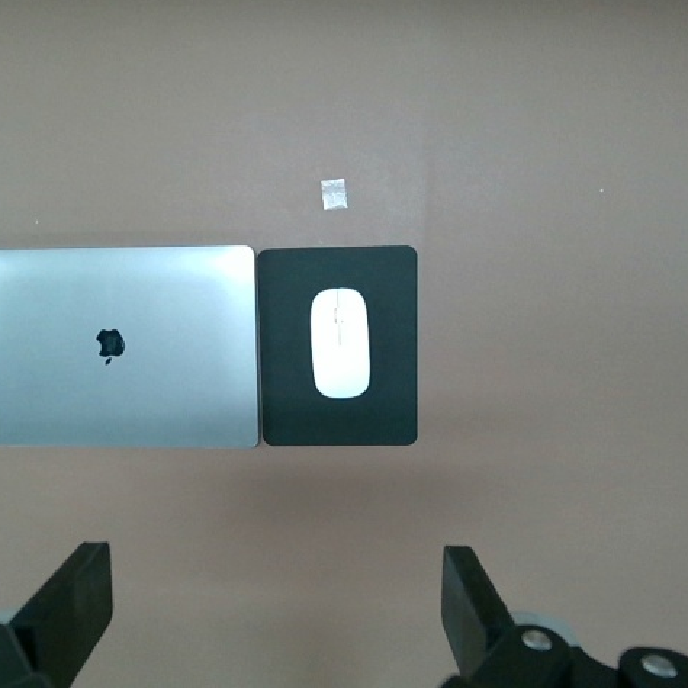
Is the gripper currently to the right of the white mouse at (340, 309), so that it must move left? nope
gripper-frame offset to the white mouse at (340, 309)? right: 1.5 in, up: 2.5 in, forward: 16.6 in
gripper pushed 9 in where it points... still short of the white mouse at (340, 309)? yep
